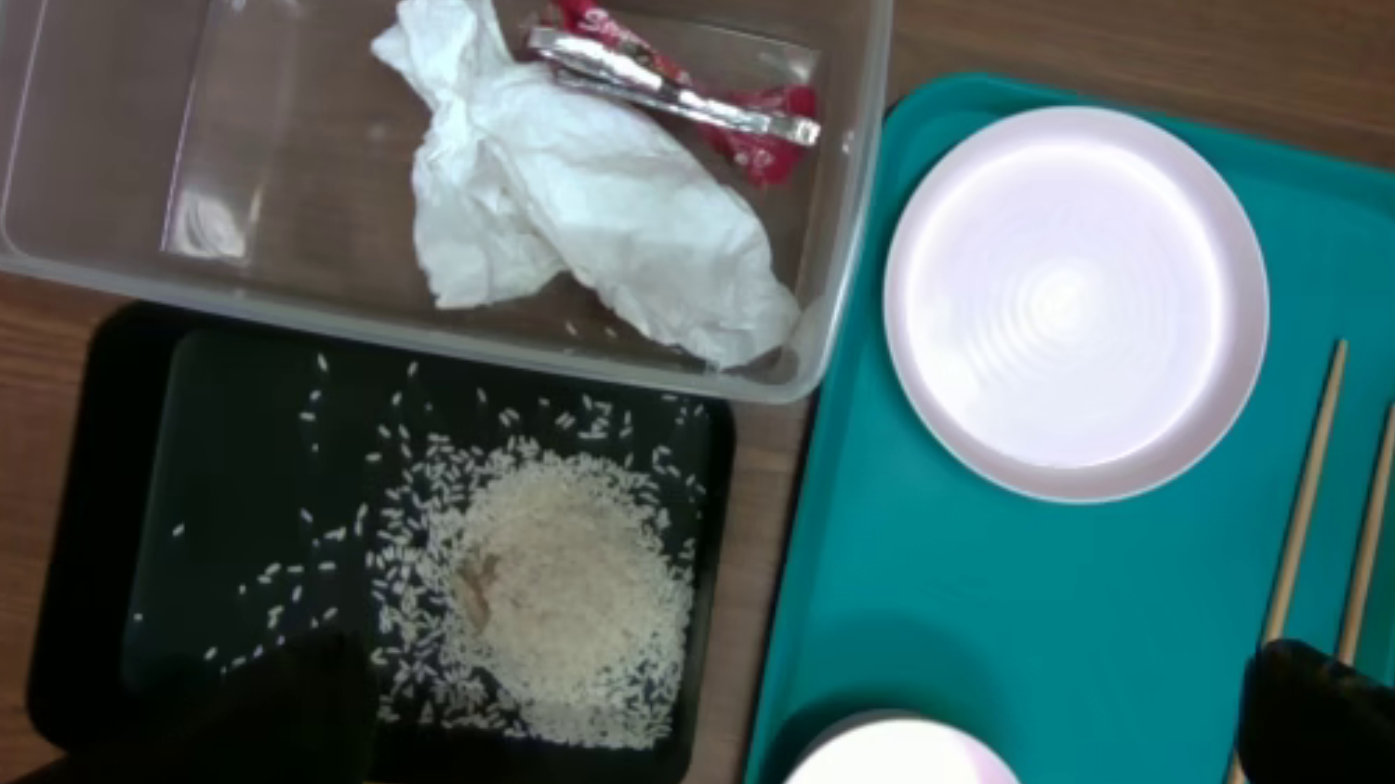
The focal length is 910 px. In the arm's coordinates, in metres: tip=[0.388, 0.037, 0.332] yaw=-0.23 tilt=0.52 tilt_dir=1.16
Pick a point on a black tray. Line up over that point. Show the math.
Black tray: pixel (99, 648)
Going straight down, the gripper lands at: (735, 465)
Error right in the image ≈ -0.275 m
Error up in the image ≈ -0.082 m
Image right, in the arm's axes = (cos(yaw), sin(yaw)) = (cos(-0.23), sin(-0.23)) = (0.974, -0.228)
Image up, in the arm's axes = (-sin(yaw), cos(yaw)) = (0.228, 0.974)
Move = error right × image right + error up × image up = -0.275 × (0.974, -0.228) + (-0.082) × (0.228, 0.974) = (-0.287, -0.017) m
Target = tip + move = (0.388, 0.037) + (-0.287, -0.017) = (0.101, 0.020) m
Length of the move = √((-0.287)² + (-0.017)²) = 0.288 m
Lined up already (within 0.02 m)? 0.288 ≥ 0.02, so no
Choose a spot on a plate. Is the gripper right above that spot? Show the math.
Plate: pixel (1072, 277)
Going straight down, the gripper lands at: (735, 465)
Error right in the image ≈ 0.162 m
Error up in the image ≈ 0.093 m
Image right, in the arm's axes = (cos(yaw), sin(yaw)) = (cos(-0.23), sin(-0.23)) = (0.974, -0.228)
Image up, in the arm's axes = (-sin(yaw), cos(yaw)) = (0.228, 0.974)
Move = error right × image right + error up × image up = 0.162 × (0.974, -0.228) + 0.093 × (0.228, 0.974) = (0.179, 0.054) m
Target = tip + move = (0.388, 0.037) + (0.179, 0.054) = (0.567, 0.091) m
Length of the move = √(0.179² + 0.054²) = 0.187 m
Lined up (within 0.02 m)? 0.187 ≥ 0.02, so no
